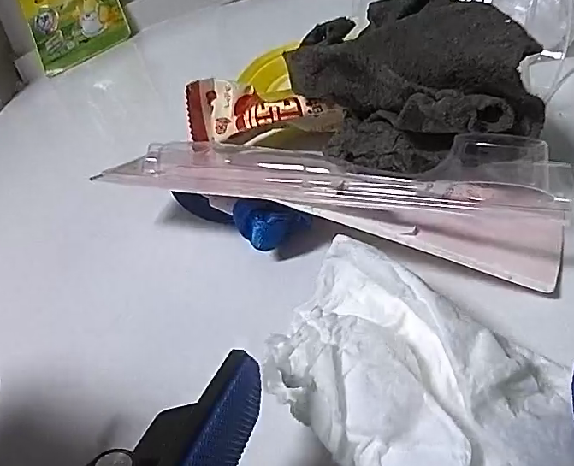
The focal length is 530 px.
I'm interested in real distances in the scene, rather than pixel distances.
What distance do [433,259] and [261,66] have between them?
0.610ft

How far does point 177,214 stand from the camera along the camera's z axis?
0.814ft

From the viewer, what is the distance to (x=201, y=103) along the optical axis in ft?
0.80

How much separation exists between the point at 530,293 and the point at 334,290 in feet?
0.20

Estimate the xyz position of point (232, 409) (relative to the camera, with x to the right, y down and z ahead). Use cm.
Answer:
(-1.2, 3.5, 10.2)

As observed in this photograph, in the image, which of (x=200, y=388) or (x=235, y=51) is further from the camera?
(x=235, y=51)

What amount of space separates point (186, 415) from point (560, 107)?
21.3cm

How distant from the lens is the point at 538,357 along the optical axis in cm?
12.9

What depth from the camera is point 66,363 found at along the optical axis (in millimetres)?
196

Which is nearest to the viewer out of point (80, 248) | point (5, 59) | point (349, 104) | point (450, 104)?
point (450, 104)

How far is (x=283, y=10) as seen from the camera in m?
0.48

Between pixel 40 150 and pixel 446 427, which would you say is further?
pixel 40 150

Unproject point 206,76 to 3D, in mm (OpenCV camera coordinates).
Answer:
(-65, -118, 390)

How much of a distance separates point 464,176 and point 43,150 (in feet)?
1.18

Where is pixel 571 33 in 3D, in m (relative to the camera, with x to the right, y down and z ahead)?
(0.160, -0.119, 0.258)

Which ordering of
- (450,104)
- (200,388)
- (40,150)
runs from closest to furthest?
(450,104) → (200,388) → (40,150)

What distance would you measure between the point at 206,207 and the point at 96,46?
0.47 metres

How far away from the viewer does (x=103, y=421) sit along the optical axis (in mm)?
167

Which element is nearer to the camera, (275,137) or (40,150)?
(275,137)

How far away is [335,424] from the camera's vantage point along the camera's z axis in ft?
0.39

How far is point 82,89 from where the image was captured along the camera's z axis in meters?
0.50

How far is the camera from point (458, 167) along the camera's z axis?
0.502 ft

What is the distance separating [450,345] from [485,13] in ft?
0.39
